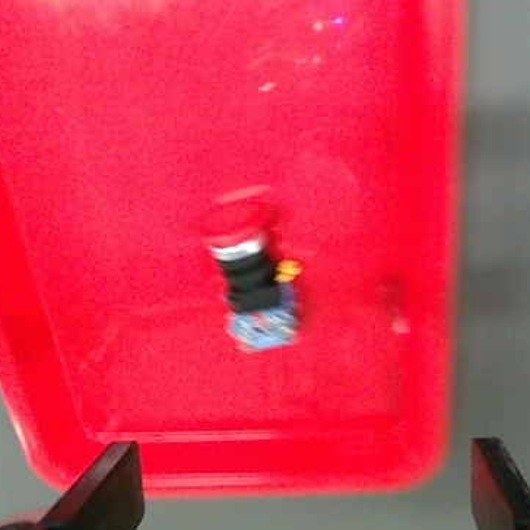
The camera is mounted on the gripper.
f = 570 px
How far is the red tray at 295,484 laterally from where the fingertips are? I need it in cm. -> Left 2.2 centimetres.
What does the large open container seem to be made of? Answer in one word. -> Plastic
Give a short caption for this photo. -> Small object lying in a bin
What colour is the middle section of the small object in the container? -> Black
